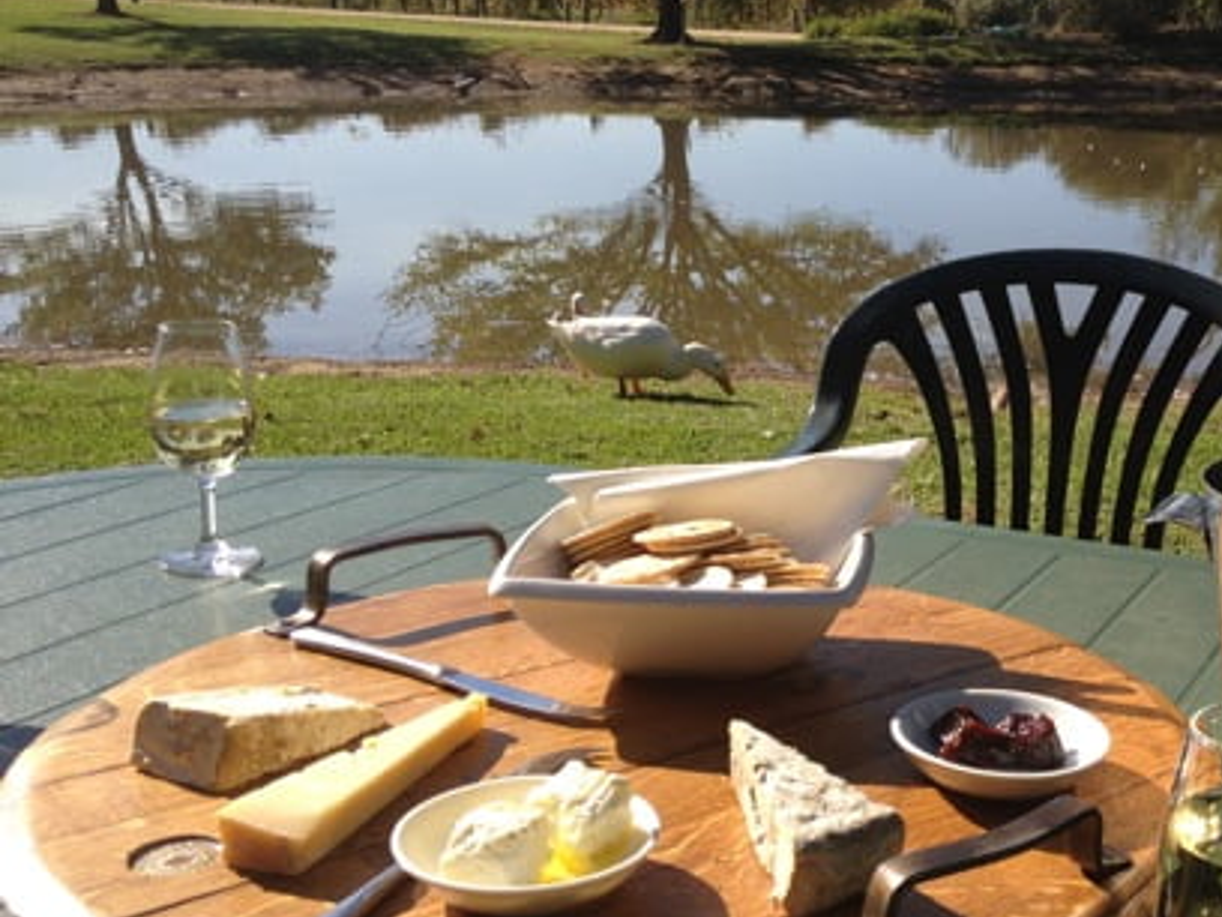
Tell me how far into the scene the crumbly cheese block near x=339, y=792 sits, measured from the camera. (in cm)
109.8 centimetres, roughly.

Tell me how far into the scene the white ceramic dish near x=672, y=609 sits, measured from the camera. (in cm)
120.5 centimetres, roughly.

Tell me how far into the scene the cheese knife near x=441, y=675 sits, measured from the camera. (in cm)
128.4 centimetres, roughly.

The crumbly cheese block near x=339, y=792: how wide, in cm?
That'd be about 3.4 centimetres.

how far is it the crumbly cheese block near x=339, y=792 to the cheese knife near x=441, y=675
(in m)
Roughly 0.191 metres in a straight line.

